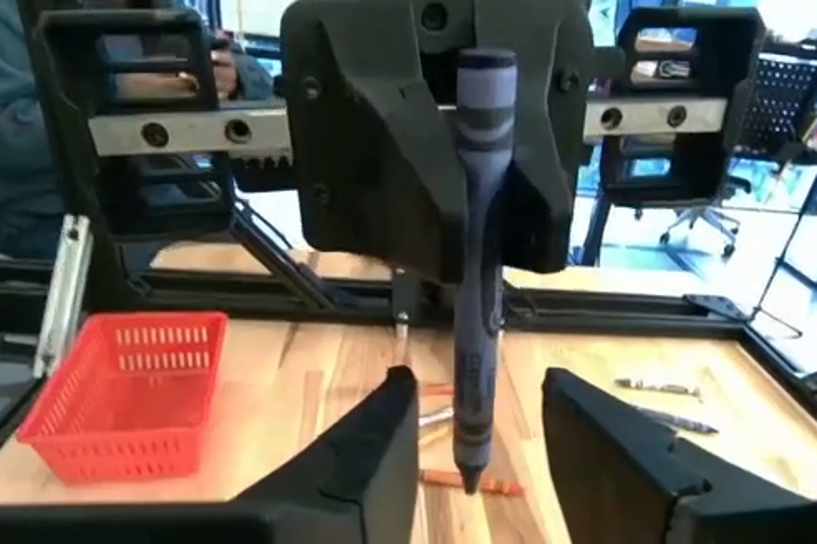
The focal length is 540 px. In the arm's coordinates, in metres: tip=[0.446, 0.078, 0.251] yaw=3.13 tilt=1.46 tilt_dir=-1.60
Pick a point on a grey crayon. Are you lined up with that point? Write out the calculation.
Grey crayon: at (484, 65)
Going straight down, the gripper lands at: (490, 390)
Offset right in the picture ≈ -0.010 m
Offset up in the picture ≈ 0.006 m
Picture right, in the arm's axes = (cos(yaw), sin(yaw)) = (cos(3.13), sin(3.13)) = (-1.000, 0.012)
Picture up, in the arm's axes = (-sin(yaw), cos(yaw)) = (-0.012, -1.000)
Move = offset right × picture right + offset up × picture up = -0.010 × (-1.000, 0.012) + 0.006 × (-0.012, -1.000) = (0.010, -0.006) m
Target = tip + move = (0.446, 0.078) + (0.010, -0.006) = (0.456, 0.072) m
Length of the move = √(0.010² + (-0.006)²) = 0.012 m
Lined up (within 0.02 m)? 0.012 < 0.02, so yes
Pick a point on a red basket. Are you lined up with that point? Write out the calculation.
Red basket: at (83, 437)
Going straight down, the gripper lands at: (490, 390)
Offset right in the picture ≈ -0.223 m
Offset up in the picture ≈ 0.180 m (measured parallel to the ground, though from here the point appears below the landing spot)
Picture right, in the arm's axes = (cos(yaw), sin(yaw)) = (cos(3.13), sin(3.13)) = (-1.000, 0.012)
Picture up, in the arm's axes = (-sin(yaw), cos(yaw)) = (-0.012, -1.000)
Move = offset right × picture right + offset up × picture up = -0.223 × (-1.000, 0.012) + 0.180 × (-0.012, -1.000) = (0.221, -0.183) m
Target = tip + move = (0.446, 0.078) + (0.221, -0.183) = (0.667, -0.105) m
Length of the move = √(0.221² + (-0.183)²) = 0.287 m
Lined up (within 0.02 m)? 0.287 ≥ 0.02, so no
